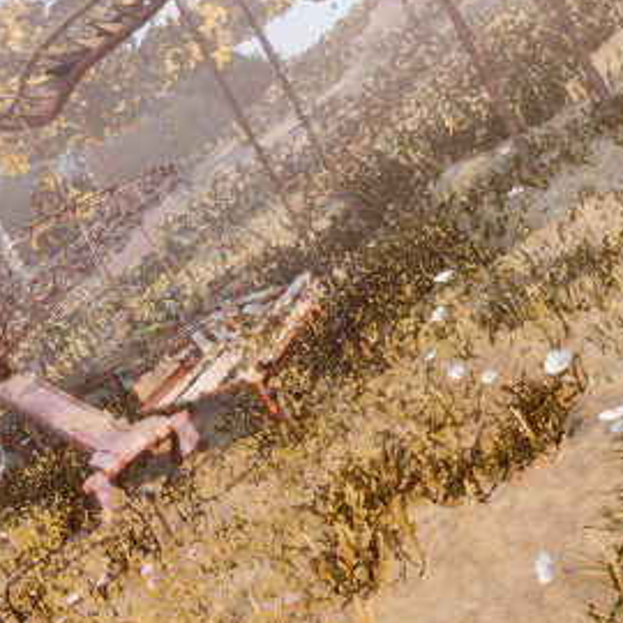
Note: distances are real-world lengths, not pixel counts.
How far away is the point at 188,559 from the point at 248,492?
3.74 ft

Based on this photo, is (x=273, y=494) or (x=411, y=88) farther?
(x=411, y=88)

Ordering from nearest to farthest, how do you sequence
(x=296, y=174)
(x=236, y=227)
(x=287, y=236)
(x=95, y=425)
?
(x=95, y=425) → (x=287, y=236) → (x=236, y=227) → (x=296, y=174)

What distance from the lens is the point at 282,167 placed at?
42.4 m

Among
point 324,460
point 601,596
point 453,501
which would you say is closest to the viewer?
point 601,596

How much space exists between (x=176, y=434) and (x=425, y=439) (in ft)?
15.2

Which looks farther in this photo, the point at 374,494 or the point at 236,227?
the point at 236,227

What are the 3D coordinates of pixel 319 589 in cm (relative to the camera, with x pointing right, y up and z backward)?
(2, -224, -612)

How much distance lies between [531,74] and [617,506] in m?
21.8

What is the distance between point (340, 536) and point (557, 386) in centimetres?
280

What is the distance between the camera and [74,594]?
750 centimetres

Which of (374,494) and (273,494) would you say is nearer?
(374,494)

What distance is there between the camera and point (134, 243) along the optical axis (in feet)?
179

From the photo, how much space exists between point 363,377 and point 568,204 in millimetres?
4382

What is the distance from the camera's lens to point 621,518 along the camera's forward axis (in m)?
5.25

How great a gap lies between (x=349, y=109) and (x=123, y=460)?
3786 cm

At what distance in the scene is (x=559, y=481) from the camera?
6418 mm

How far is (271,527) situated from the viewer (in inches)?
296

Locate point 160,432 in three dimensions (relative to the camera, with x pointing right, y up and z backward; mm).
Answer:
(-2210, -1714, -10401)

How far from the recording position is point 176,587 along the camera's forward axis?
7.13 meters

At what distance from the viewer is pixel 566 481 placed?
637 centimetres

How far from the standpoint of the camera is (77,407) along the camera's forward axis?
12.0 meters

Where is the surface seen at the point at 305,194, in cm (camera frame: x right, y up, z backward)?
(-46, 522, -3279)
